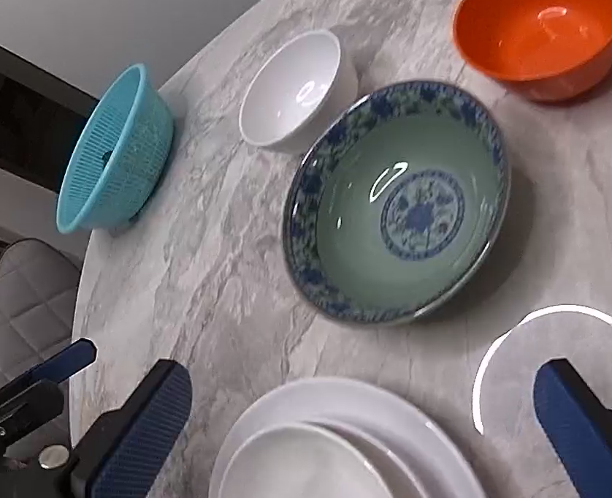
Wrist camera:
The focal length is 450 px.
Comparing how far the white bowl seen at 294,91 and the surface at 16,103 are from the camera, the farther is the surface at 16,103.
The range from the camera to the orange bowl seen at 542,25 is 242 mm.
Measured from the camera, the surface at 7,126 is 2963 mm away.
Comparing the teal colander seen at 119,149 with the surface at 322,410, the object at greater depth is the teal colander seen at 119,149.
